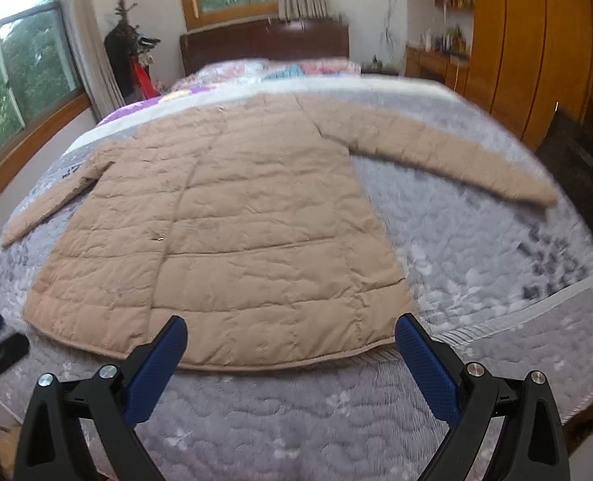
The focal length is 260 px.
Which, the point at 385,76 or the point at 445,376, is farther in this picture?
the point at 385,76

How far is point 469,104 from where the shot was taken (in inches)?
23.42

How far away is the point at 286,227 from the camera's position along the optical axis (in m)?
0.261

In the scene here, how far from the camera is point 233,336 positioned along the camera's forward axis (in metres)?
0.191

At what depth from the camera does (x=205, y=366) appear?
177mm

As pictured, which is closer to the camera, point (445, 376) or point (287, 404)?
point (445, 376)

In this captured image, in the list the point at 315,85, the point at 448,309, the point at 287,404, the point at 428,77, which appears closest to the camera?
the point at 287,404

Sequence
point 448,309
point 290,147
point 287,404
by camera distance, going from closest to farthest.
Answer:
point 287,404 < point 448,309 < point 290,147

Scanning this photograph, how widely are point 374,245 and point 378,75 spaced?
9.154ft

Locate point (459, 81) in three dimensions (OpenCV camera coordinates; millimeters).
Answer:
(1391, -1347, 1543)

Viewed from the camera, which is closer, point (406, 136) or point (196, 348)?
point (196, 348)

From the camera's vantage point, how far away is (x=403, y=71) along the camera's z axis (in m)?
2.406

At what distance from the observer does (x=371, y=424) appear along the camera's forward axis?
153 mm

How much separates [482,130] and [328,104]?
403 millimetres

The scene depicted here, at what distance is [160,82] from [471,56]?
10.164ft

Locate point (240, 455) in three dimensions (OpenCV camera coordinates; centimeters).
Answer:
(-4.2, 16.4, 14.2)

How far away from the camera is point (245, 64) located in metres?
2.057

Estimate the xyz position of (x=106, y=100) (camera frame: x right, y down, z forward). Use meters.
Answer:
(-1.550, -1.155, 1.446)

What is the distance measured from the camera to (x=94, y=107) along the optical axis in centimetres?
140.5

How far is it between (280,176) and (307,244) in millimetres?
120

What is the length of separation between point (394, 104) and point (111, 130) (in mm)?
928

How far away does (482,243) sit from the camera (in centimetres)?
25.3

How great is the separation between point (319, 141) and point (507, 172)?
1.101 ft
